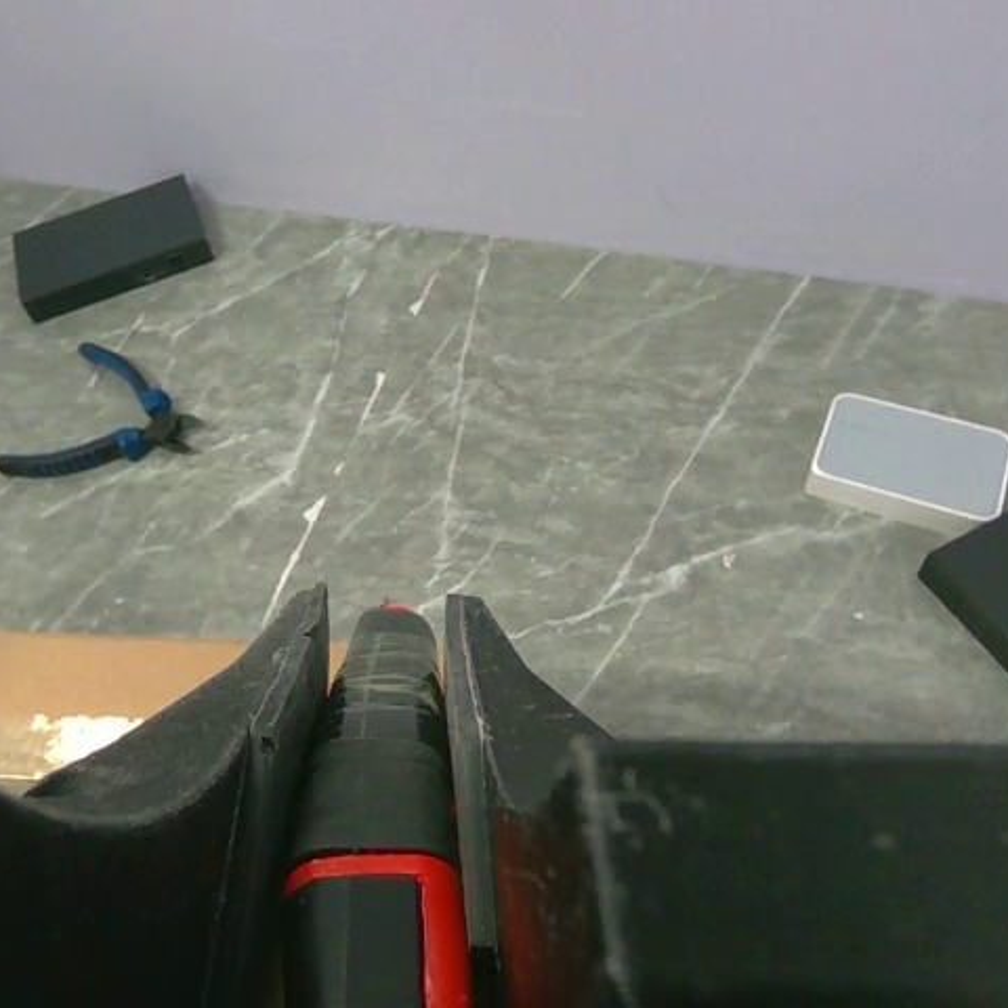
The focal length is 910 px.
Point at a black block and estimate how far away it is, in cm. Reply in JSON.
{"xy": [95, 253], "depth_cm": 75.6}
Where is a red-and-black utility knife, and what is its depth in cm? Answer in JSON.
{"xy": [372, 891], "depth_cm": 8.8}
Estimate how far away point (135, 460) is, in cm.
65.1
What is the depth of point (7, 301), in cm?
77.6
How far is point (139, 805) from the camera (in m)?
0.06
